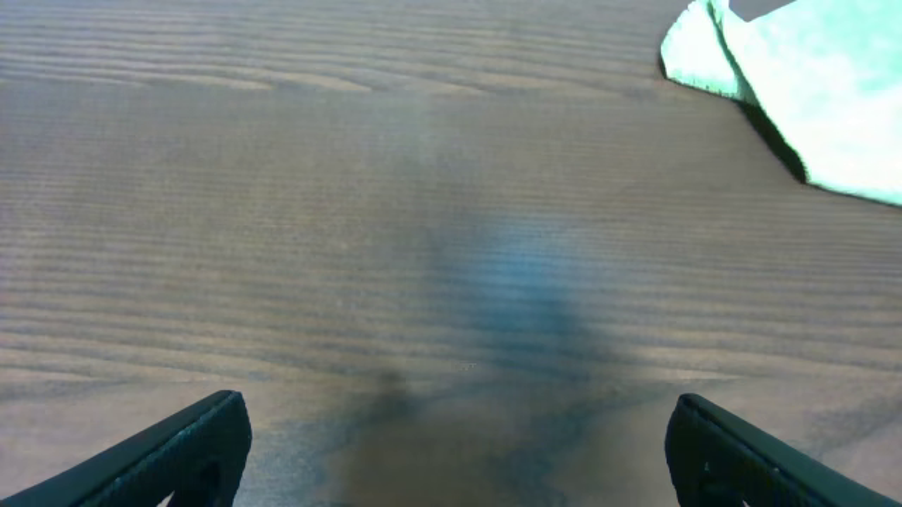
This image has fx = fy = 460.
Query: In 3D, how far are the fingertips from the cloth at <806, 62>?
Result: About 364 mm from the cloth at <806, 62>.
